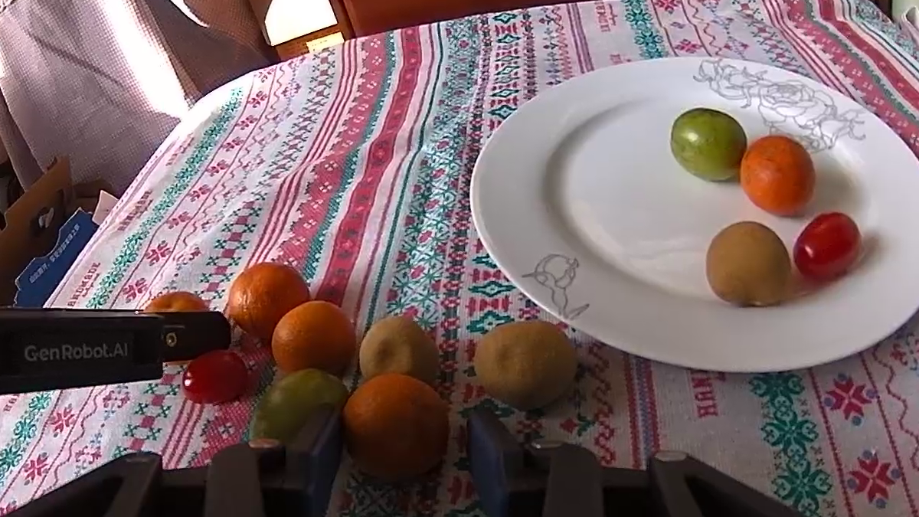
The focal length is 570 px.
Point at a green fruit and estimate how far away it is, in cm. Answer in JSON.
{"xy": [708, 141], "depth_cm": 20.0}
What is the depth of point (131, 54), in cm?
53.1
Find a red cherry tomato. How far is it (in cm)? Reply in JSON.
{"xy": [828, 244], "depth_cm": 15.2}
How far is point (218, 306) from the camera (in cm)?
25.9
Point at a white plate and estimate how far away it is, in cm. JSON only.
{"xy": [585, 210], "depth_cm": 22.3}
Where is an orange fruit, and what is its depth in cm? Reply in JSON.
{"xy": [394, 420], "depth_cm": 15.2}
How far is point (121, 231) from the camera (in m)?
0.34
